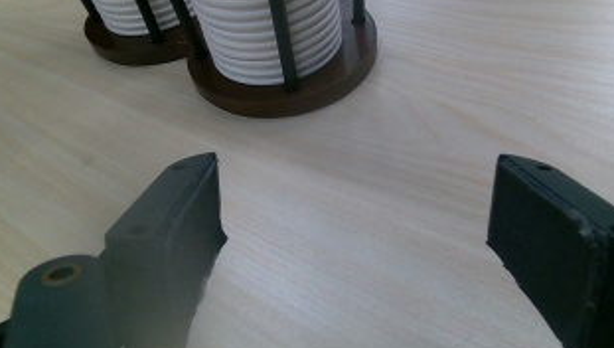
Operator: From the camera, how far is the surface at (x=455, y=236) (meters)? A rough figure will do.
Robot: Roughly 0.16 meters from the viewpoint.
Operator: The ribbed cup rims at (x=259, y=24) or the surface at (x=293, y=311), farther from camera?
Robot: It's the ribbed cup rims at (x=259, y=24).
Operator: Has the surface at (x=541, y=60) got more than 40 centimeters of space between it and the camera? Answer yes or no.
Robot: no
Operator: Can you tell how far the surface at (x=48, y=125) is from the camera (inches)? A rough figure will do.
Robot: 9 inches.
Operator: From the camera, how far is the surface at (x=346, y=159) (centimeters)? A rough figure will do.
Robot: 19 centimeters or so.
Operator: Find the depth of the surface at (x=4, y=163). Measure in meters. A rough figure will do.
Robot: Somewhere near 0.22 meters.
